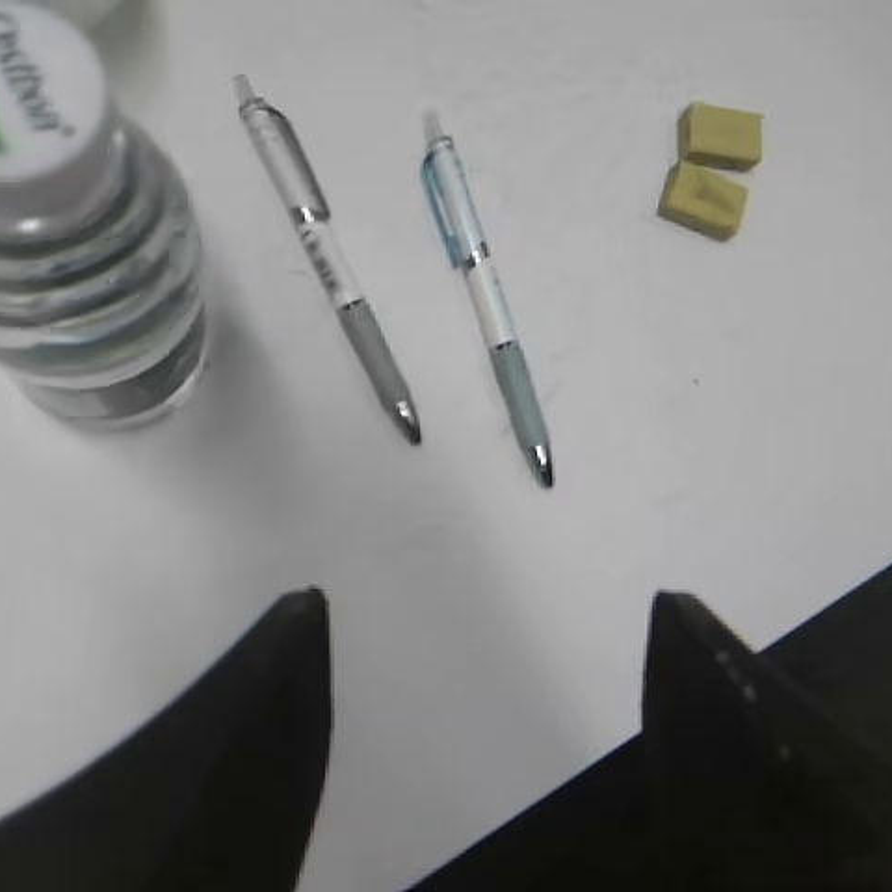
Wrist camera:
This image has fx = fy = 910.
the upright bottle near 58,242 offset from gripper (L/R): Left 7.7 cm
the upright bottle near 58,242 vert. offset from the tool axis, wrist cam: Up 4.1 cm
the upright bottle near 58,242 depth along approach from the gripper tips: 6.6 cm
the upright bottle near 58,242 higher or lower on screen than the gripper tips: Higher
